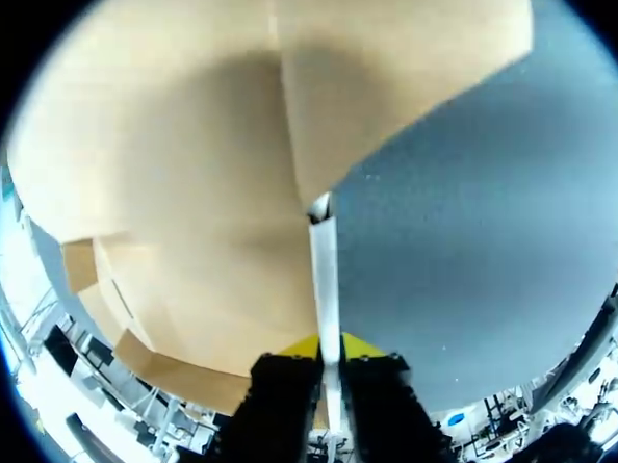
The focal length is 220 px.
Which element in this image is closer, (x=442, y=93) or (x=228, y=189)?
(x=442, y=93)

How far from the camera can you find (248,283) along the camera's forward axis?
10.7cm

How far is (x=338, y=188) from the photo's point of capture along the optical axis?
8.4 cm

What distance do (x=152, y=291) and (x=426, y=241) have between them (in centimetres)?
17.4

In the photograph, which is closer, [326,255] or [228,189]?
[326,255]

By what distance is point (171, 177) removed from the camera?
0.093 m

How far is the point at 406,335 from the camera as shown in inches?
4.31

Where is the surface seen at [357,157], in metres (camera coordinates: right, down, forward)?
(0.018, -0.028, 0.077)

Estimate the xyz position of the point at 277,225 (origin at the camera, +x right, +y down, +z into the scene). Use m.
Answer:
(-0.014, -0.003, 0.094)

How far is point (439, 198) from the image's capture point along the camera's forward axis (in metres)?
0.079

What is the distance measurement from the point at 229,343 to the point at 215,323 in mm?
18

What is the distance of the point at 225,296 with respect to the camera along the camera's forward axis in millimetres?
111

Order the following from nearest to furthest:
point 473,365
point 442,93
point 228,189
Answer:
1. point 442,93
2. point 228,189
3. point 473,365

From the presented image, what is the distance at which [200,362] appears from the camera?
0.142 meters

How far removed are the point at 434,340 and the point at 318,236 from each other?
0.360 feet

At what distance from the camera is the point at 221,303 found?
0.372 ft

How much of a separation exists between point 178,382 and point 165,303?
3.01 inches

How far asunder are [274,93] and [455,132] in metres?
0.074

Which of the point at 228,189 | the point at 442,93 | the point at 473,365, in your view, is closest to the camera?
the point at 442,93

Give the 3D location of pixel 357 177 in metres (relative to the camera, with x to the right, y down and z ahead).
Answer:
(0.019, -0.021, 0.082)

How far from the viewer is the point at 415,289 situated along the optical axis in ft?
0.318

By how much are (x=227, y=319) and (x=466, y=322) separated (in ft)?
0.489

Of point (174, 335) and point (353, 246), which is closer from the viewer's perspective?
point (353, 246)
